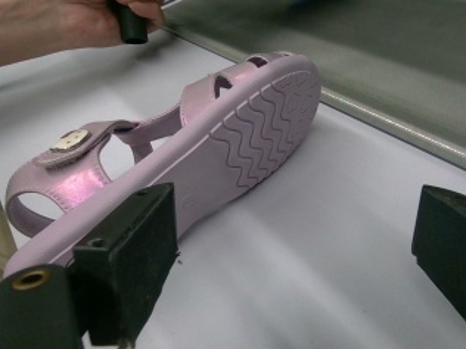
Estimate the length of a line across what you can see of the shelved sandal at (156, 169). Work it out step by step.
Actual span ≈ 16.8 cm
Endpoints: (18, 227), (318, 102)
Span in pixels = √((318 − 18)² + (227 − 102)²) = 325 px
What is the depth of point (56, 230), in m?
0.097
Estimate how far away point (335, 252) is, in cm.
15.7
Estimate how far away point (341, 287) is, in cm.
14.5
